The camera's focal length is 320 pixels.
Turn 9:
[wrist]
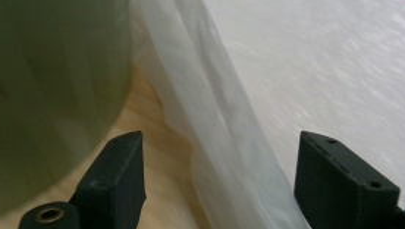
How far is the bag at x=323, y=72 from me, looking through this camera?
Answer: 17.0 cm.
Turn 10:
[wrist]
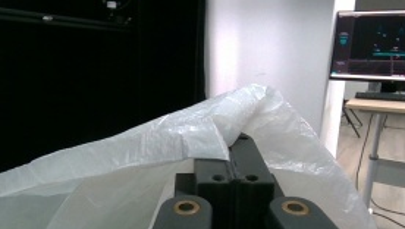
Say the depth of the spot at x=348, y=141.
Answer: 348.4 cm.
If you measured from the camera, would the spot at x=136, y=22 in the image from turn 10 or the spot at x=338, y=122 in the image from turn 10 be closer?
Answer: The spot at x=136, y=22 in the image from turn 10.
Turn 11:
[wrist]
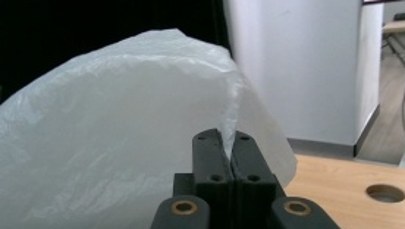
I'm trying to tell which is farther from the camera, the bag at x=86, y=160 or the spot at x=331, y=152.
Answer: The spot at x=331, y=152.
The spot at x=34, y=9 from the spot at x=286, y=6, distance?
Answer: 124.1 cm.
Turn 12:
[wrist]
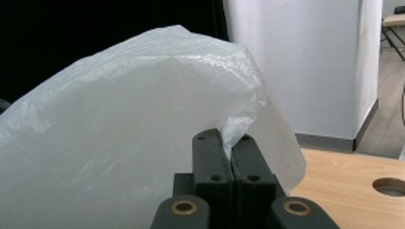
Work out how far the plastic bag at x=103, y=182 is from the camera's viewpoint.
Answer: 12.1 cm.
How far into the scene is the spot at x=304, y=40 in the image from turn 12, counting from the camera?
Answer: 179.0 cm.
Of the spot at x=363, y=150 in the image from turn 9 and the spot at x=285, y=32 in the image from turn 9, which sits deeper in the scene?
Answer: The spot at x=285, y=32 in the image from turn 9.
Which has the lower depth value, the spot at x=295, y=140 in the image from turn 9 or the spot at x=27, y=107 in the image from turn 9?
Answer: The spot at x=27, y=107 in the image from turn 9.
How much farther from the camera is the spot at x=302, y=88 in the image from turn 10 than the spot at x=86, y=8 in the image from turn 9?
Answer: 171.8 cm.
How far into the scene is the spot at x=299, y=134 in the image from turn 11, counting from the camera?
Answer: 197.7 cm.
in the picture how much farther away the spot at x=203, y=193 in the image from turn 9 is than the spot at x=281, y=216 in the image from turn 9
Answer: 2.5 cm.
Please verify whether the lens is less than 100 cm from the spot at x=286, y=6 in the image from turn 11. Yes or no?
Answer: No.
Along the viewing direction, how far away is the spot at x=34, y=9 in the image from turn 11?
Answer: 117.4 cm.
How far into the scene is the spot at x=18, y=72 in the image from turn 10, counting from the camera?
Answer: 117.1 cm.
